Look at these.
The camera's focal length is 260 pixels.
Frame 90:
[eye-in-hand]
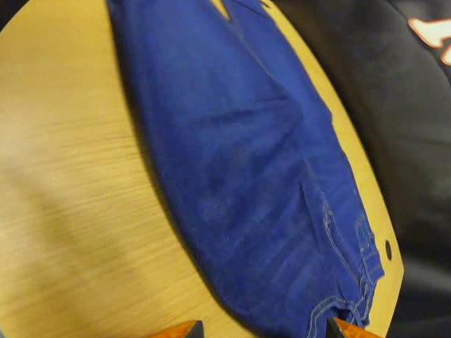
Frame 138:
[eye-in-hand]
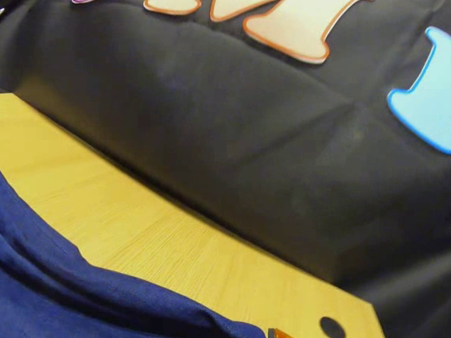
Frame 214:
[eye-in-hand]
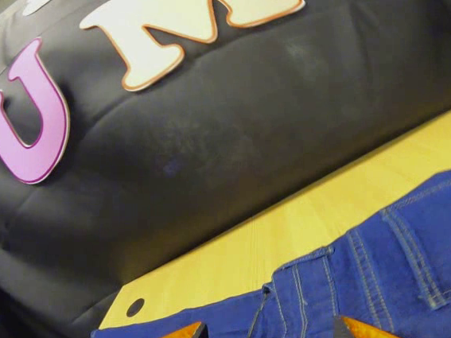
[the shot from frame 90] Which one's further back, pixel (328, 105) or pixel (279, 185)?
Pixel (328, 105).
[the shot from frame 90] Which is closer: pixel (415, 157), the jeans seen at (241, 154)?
The jeans seen at (241, 154).
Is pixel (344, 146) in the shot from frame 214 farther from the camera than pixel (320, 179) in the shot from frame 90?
Yep.
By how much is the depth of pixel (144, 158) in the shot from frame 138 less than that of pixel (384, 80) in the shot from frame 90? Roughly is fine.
0.13 metres.
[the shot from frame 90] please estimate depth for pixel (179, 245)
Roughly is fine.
0.15 metres.
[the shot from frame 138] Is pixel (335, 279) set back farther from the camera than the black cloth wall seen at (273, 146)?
Yep.
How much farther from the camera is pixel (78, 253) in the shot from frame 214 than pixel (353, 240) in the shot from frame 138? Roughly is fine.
0.08 metres.
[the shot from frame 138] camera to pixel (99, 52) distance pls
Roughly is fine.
0.41 metres.
